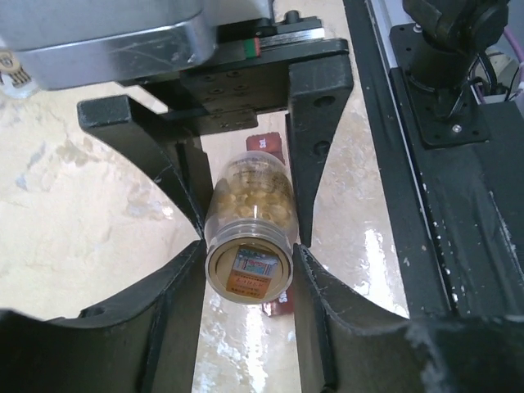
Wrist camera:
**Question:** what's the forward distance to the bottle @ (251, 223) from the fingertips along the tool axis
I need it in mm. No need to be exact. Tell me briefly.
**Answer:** Roughly 7 mm.

